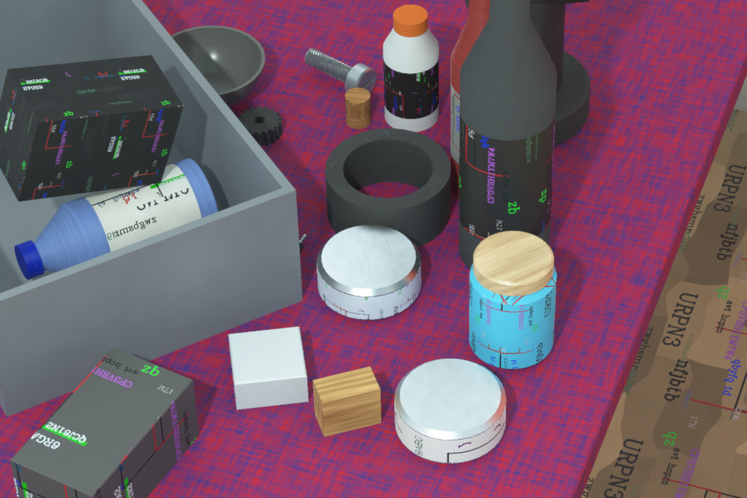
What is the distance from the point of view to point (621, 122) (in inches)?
77.24

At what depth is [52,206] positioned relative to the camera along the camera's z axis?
1891 mm

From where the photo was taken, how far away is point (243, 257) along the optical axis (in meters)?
1.74

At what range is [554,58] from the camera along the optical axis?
190.9cm

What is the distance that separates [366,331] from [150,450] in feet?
0.76

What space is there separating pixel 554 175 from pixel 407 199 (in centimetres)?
16.0

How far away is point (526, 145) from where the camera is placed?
1720 millimetres

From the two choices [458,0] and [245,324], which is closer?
[245,324]

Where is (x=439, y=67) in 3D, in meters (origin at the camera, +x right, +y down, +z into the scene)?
(0.061, -0.168, 2.027)

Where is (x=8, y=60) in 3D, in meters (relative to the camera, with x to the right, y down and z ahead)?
(-0.330, -0.170, 1.982)

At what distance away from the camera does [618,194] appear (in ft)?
6.20

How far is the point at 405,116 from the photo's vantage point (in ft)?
6.39

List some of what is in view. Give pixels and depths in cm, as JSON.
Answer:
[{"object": "cylinder", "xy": [358, 108], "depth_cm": 194.7}, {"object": "block", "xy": [347, 401], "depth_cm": 167.2}]

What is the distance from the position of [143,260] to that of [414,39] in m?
0.36

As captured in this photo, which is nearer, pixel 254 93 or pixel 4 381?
pixel 4 381

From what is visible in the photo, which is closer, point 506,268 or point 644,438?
point 506,268

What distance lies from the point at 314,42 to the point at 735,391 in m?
1.05

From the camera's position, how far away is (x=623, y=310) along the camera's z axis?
5.856ft
